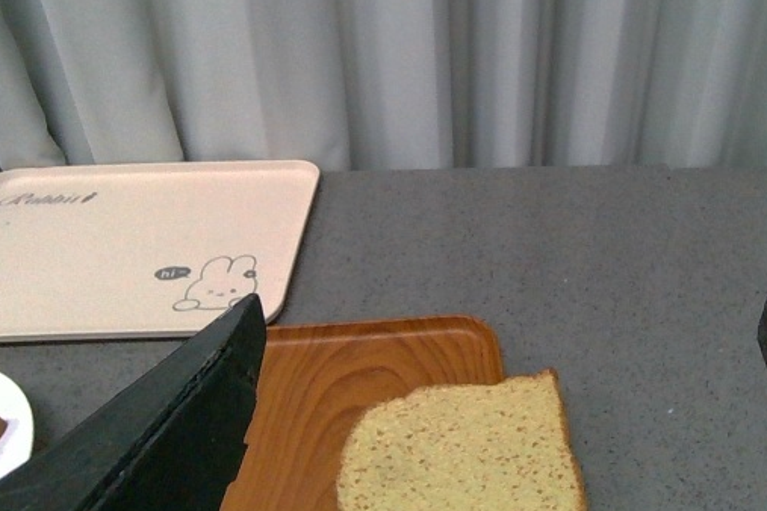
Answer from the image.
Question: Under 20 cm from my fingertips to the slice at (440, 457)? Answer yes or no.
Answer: no

